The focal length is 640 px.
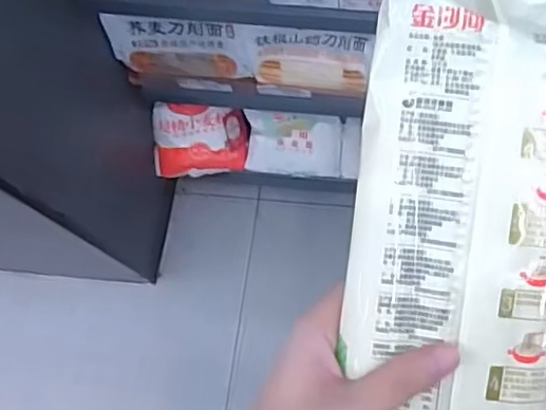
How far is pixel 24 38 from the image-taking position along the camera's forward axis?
1.013 metres

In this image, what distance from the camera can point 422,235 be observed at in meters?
0.315

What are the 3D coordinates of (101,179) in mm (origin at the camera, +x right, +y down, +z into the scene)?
(-343, -56, 1364)

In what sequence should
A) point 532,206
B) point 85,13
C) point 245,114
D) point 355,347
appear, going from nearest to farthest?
point 532,206 < point 355,347 < point 85,13 < point 245,114

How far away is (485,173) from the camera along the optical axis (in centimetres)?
30.1

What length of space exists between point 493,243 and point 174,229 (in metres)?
1.410

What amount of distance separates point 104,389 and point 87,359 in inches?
3.16

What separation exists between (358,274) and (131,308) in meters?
1.392

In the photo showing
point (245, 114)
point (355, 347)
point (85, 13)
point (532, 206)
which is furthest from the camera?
point (245, 114)

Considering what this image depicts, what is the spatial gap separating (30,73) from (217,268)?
745 mm

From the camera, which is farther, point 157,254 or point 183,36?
point 157,254

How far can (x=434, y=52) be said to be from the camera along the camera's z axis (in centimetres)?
29.9

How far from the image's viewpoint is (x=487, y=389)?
320 mm

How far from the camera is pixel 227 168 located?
59.26 inches

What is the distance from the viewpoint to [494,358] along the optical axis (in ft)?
1.039

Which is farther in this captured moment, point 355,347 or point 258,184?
point 258,184

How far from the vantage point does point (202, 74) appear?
1.223 metres

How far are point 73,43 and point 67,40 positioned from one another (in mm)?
20

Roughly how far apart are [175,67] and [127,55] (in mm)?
89

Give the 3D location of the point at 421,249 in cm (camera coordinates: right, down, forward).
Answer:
(7.4, 2.2, 31.6)

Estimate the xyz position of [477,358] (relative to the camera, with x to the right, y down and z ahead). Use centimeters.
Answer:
(10.2, 7.6, 31.8)

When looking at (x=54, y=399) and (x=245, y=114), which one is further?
(x=54, y=399)

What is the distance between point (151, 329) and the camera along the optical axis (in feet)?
5.417
